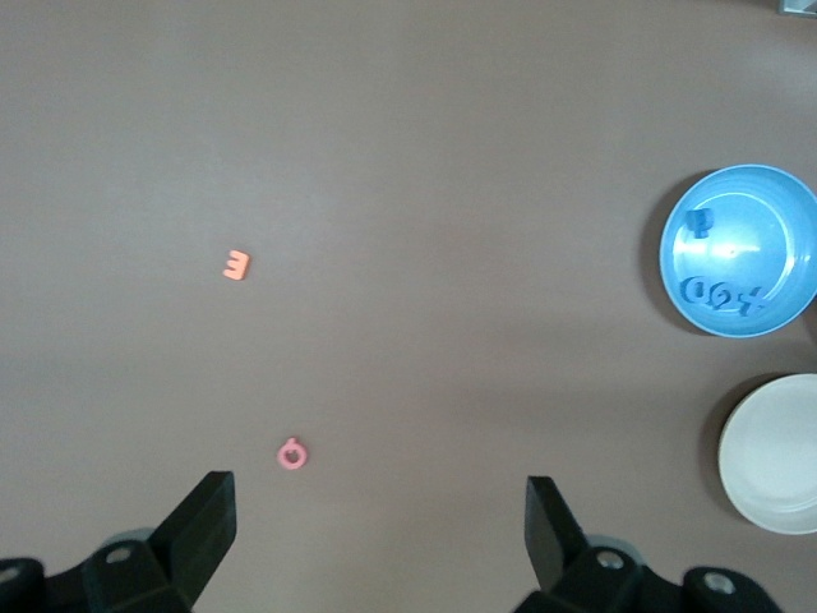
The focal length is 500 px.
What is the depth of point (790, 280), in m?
0.583
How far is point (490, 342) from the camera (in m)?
0.596
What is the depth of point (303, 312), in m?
0.589
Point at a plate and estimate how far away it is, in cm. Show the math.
Pixel: (738, 242)
Edge pixels: (737, 166), (737, 336)
Size in the image = 336 − 166 = 170 px
Actual size ≈ 19.7 cm
Depth = focal length × actual size / size in the image = 500 × 19.7 / 170 = 57.9 cm
